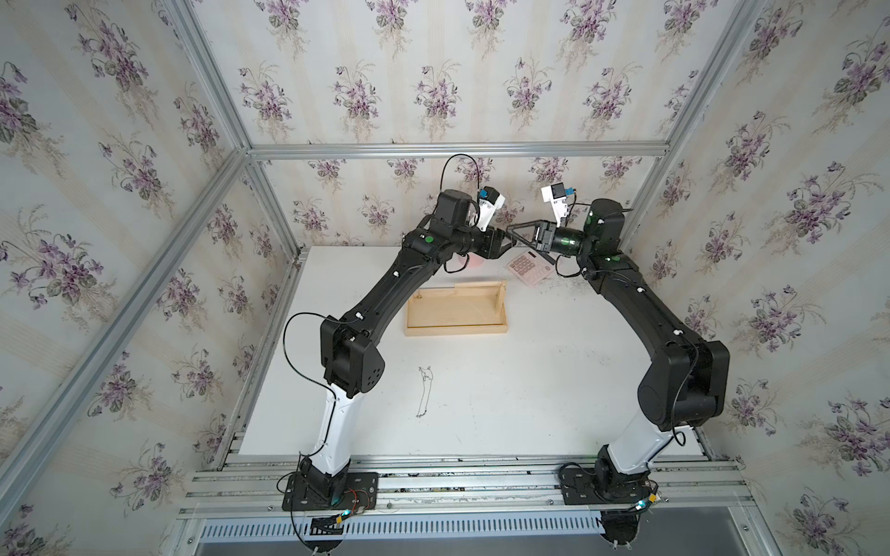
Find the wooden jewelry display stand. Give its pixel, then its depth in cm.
(480, 308), 106.7 cm
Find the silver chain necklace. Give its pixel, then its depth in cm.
(427, 375), 92.2 cm
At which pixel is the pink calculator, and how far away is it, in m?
(529, 267), 1.159 m
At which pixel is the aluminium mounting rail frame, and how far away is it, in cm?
(228, 496), 75.1 cm
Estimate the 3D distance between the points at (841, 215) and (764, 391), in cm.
37.6
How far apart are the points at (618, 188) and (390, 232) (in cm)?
77.4
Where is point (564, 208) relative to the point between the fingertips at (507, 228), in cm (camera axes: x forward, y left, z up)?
-4.1, -11.4, 3.6
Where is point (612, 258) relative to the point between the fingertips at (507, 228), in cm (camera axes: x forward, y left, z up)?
-11.0, -18.1, -7.3
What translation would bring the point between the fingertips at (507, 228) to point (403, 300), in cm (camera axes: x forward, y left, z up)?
-17.6, 20.9, -15.0
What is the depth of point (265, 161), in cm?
99.2
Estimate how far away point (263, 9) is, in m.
0.732
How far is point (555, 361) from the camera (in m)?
0.947
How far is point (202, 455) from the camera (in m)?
0.795
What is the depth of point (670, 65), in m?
0.830
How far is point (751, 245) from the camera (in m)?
0.757
